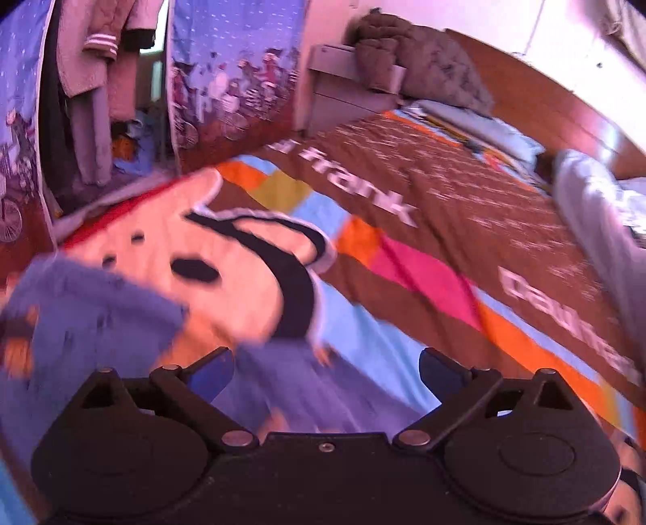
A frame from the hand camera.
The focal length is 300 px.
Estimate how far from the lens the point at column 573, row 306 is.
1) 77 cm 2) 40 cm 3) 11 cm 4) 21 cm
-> 2)
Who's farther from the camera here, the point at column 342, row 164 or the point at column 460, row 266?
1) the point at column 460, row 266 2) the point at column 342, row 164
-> 2)
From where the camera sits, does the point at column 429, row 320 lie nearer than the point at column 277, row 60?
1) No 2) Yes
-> 2)
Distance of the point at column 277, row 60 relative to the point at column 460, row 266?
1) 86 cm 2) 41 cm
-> 1)
